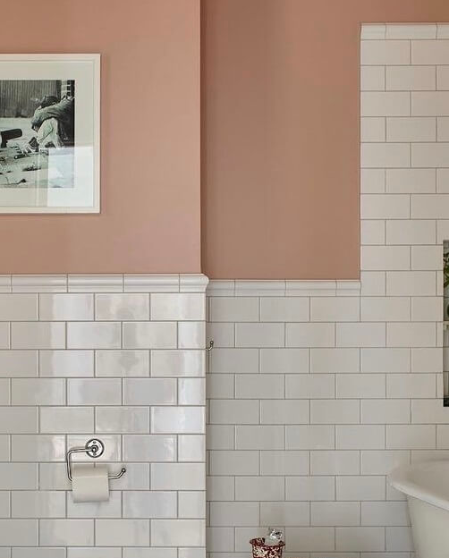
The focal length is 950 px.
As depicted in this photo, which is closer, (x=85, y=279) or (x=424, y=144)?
(x=85, y=279)

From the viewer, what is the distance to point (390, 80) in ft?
10.9

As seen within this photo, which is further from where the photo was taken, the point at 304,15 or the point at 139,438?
the point at 304,15

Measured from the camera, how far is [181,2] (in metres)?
2.93

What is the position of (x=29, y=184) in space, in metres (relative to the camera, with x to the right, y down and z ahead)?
(-0.59, -0.28, 2.83)

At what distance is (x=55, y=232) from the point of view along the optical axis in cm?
284

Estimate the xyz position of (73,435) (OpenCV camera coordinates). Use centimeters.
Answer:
(-45, 47, 280)

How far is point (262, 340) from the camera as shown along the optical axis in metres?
3.20

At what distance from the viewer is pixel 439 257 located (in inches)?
130

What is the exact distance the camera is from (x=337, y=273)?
3260mm

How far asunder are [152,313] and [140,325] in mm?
49

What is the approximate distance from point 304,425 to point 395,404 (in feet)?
1.03

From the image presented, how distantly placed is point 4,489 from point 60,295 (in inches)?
24.0

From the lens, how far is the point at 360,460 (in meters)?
3.20

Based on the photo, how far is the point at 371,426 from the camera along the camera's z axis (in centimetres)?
322

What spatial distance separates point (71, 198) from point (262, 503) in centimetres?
120

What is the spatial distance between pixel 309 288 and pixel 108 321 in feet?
2.47

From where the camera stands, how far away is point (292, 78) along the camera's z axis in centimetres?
329

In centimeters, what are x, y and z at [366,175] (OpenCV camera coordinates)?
(47, -34, 329)

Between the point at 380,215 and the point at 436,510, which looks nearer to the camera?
the point at 436,510

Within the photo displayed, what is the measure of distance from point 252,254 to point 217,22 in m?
0.78
